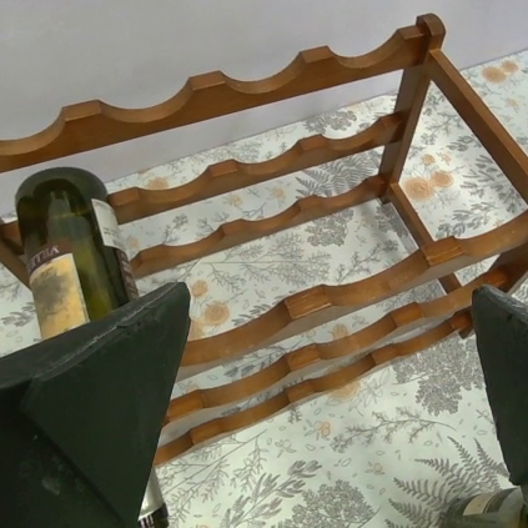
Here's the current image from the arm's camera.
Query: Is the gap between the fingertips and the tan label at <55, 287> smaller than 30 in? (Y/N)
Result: Y.
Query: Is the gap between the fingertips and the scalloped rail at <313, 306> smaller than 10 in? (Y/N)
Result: Y.
